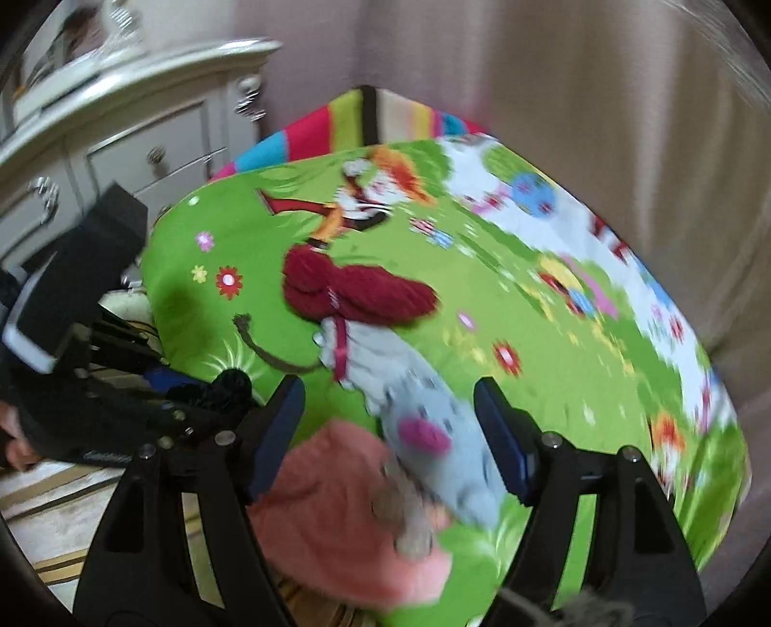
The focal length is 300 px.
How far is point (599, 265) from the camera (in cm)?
43.6
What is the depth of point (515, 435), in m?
0.078
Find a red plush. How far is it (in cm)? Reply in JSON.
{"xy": [319, 290], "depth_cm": 22.1}
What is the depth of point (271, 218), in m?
0.308
